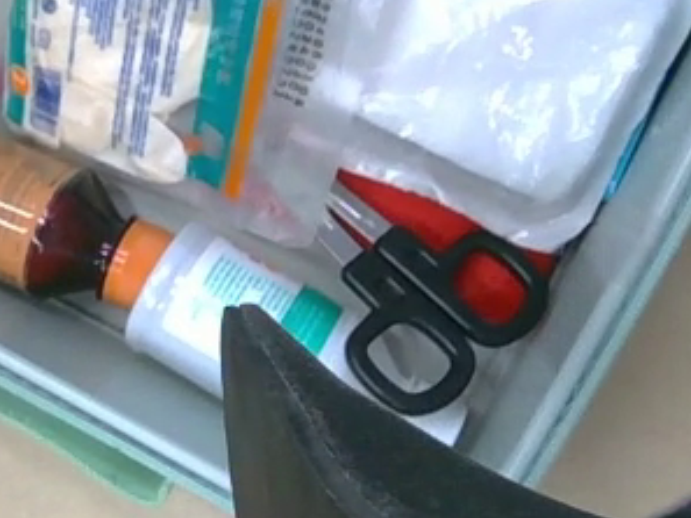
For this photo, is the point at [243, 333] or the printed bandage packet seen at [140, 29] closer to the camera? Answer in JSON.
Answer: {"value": "point at [243, 333]"}
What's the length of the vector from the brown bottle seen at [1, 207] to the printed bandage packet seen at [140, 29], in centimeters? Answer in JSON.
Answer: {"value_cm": 7.0}
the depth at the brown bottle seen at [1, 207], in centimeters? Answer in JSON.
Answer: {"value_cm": 29.8}
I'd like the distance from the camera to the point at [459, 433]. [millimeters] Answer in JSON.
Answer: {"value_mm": 309}
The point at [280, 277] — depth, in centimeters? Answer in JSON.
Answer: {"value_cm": 31.0}
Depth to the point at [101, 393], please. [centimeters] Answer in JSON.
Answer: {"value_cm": 27.7}
